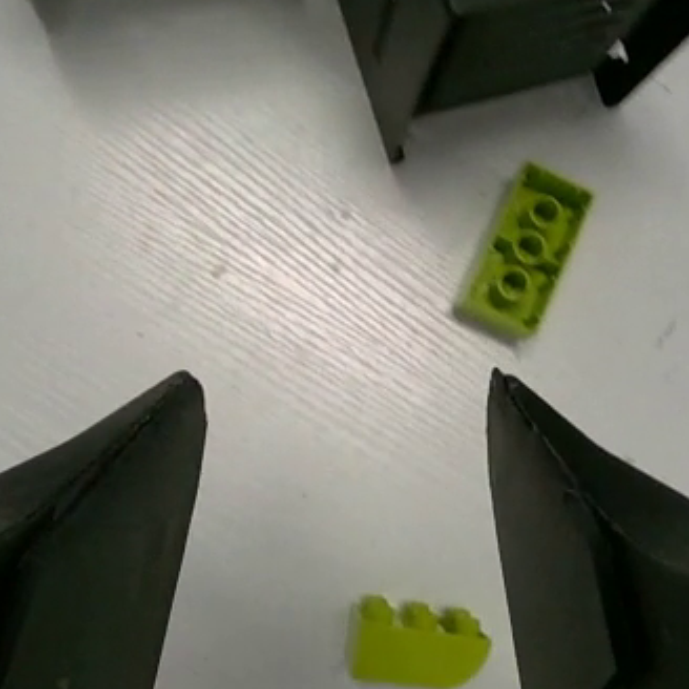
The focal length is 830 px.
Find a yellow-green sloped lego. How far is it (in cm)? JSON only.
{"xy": [419, 641], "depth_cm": 28.5}
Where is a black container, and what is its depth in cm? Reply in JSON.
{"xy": [421, 17], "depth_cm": 24.4}
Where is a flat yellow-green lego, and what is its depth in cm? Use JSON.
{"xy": [526, 248], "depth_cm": 33.3}
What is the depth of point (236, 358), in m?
0.33
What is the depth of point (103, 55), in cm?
33.8
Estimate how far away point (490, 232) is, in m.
0.34
